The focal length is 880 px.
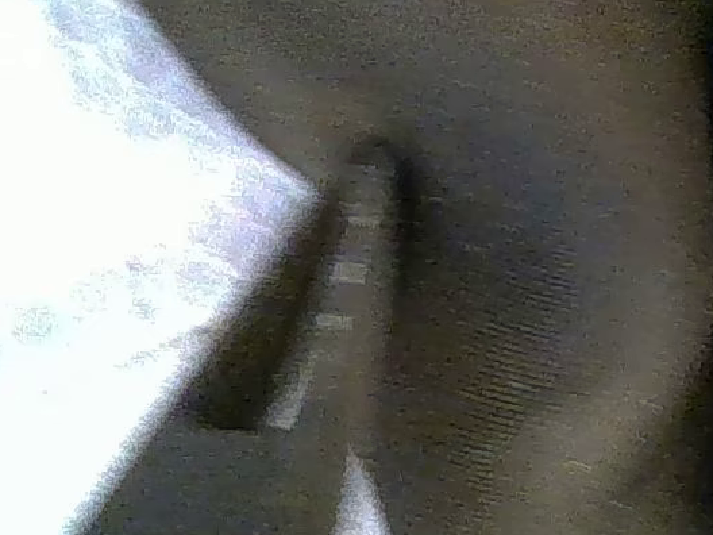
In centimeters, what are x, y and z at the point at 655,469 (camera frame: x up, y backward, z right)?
(-2.3, -9.8, 3.4)

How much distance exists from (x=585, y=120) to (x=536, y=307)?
0.020 metres

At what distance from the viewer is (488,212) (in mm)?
86

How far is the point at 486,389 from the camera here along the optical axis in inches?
3.63

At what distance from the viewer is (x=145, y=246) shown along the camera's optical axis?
0.126 metres

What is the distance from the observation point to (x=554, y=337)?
89 mm

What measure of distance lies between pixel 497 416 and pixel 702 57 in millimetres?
43

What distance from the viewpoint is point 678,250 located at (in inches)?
3.39

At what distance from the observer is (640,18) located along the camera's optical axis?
0.258 ft

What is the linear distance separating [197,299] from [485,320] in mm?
53

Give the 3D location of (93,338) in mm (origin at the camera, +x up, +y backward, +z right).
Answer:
(-9, -130, -35)

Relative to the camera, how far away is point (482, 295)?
89 mm

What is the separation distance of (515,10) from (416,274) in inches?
1.11

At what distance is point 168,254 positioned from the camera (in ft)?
0.416

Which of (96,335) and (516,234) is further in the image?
(96,335)

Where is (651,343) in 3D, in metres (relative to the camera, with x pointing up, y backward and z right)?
(-0.008, -0.090, 0.031)

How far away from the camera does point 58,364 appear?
0.131 metres

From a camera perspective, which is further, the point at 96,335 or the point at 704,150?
the point at 96,335

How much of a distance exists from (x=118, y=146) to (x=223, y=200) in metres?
0.015

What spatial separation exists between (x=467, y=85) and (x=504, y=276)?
0.020 meters
